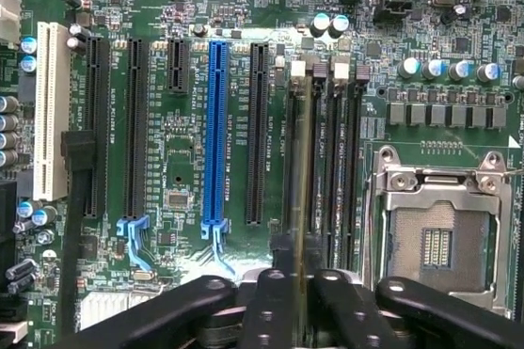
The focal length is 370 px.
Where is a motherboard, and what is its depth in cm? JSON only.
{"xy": [253, 105], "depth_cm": 18.5}
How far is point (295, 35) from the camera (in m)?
0.192
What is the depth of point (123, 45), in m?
0.191
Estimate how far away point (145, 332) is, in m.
0.079
